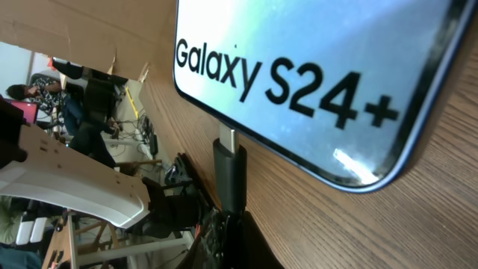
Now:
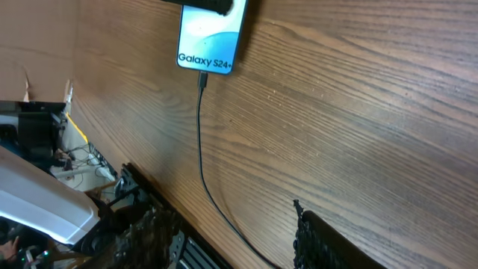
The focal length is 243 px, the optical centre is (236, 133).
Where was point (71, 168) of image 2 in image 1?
[117, 137]
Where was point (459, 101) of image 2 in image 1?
out of view
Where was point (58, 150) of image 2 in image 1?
[111, 118]
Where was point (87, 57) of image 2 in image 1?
[169, 46]
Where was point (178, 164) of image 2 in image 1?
hidden
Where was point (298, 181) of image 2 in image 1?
[362, 226]
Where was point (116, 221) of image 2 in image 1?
[167, 207]
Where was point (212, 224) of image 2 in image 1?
hidden
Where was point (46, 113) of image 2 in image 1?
[110, 83]
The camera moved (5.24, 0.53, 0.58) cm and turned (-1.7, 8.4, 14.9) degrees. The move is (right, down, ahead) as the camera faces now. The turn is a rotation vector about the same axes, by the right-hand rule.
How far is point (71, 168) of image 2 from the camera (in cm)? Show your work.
Match in image 1: (117, 137)
Lens distortion: small
Without the rotation = (117, 137) rotated by (1.7, -8.4, -14.9) degrees = (74, 168)
Disparity in x = 74 - 71 = 3 px, too small to triangulate
Depth by eye ≈ 285.4 cm
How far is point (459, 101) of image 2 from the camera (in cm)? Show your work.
Match in image 1: out of view, so can't triangulate
Depth by eye ≈ 20.9 cm
